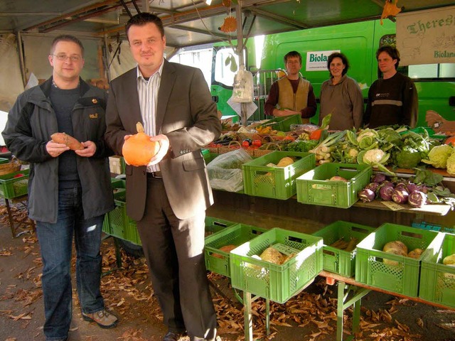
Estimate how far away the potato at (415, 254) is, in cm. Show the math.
Edges: (407, 253), (422, 253)
Real size ≈ 10.6 cm
Size in pixels = 422 - 407 = 15 px
Focal length ≈ 390 px
Depth = focal length * real size / size in pixels = 390 * 10.6 / 15 = 275.6 cm
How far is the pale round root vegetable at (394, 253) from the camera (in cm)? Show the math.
Edges: (382, 262), (406, 253)
Real size ≈ 17.7 cm
Size in pixels = sqrt((406 - 382)^2 + (262 - 253)^2) = 26 px
Depth = focal length * real size / size in pixels = 390 * 17.7 / 26 = 265.5 cm
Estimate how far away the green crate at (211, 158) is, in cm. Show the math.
Edges: (205, 163), (217, 153)
Real size ≈ 17.7 cm
Size in pixels = sqrt((217 - 205)^2 + (163 - 153)^2) = 16 px
Depth = focal length * real size / size in pixels = 390 * 17.7 / 16 = 431.4 cm
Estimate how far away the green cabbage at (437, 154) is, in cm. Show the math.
Edges: (445, 144), (435, 168)
Real size ≈ 20.0 cm
Size in pixels = sqrt((445 - 435)^2 + (168 - 144)^2) = 26 px
Depth = focal length * real size / size in pixels = 390 * 20.0 / 26 = 300.0 cm
